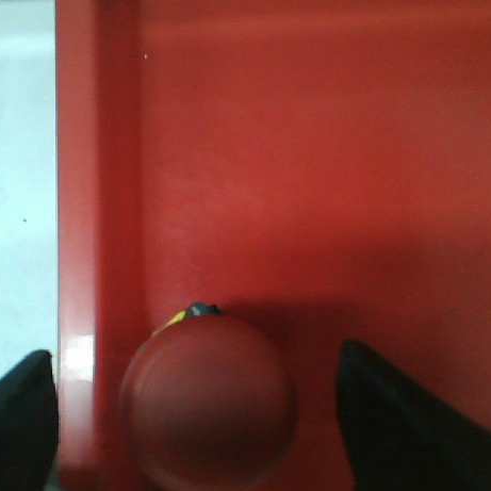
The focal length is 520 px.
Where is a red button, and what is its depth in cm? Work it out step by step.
Position in the image: (208, 410)
Endpoints: (141, 468), (275, 344)
Span in pixels = sqrt((275 - 141)^2 + (468 - 344)^2) = 183 px
Physical span: about 3.8 cm
Depth = focal length * physical span / span in pixels = 520 * 3.8 / 183 = 10.8 cm
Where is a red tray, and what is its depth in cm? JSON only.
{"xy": [336, 192], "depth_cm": 18.9}
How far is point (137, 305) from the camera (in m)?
0.178
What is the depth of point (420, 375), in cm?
18.0
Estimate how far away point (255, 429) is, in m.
0.107
